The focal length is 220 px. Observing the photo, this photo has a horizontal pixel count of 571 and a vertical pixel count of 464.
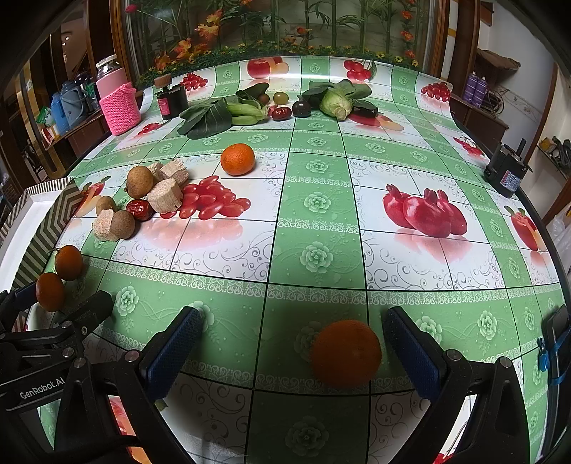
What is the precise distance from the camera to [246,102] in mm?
256

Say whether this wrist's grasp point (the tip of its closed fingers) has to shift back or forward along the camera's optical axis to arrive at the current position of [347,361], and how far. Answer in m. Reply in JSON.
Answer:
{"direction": "back", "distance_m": 0.051}

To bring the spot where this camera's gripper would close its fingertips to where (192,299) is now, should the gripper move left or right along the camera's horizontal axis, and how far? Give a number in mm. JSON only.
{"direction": "left", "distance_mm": 60}

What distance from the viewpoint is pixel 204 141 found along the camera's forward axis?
0.235m

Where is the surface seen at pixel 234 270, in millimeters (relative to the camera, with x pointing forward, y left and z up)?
(131, 35, -15)

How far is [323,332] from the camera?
92 mm

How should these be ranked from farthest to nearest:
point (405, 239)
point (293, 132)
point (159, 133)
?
point (159, 133) → point (293, 132) → point (405, 239)

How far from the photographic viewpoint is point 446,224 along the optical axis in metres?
0.155

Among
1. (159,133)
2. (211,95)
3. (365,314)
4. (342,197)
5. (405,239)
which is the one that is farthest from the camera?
(211,95)

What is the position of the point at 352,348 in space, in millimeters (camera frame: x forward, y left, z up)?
(81, -25, -42)

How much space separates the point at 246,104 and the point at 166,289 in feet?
0.799

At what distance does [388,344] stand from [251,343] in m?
0.074

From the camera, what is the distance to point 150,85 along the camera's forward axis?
840mm

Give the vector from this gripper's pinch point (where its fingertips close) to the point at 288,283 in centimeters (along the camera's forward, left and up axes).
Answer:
(-0.3, 0.3, 1.5)

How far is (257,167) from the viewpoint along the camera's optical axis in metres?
0.193

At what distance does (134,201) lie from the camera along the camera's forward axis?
0.495ft

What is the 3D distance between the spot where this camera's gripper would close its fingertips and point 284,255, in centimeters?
3.2

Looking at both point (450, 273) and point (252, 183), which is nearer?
point (450, 273)

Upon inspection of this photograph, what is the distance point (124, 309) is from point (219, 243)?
83mm

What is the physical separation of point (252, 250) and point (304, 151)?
0.128 meters

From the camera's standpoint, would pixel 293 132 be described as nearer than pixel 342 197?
No

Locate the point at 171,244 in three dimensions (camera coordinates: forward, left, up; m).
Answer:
(0.143, 0.087, 0.001)

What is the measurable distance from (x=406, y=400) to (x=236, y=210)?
0.550 ft

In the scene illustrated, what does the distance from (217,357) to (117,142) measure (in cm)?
43.6

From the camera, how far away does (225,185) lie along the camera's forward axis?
0.180m

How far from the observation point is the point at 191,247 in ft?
0.463

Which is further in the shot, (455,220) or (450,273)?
(455,220)
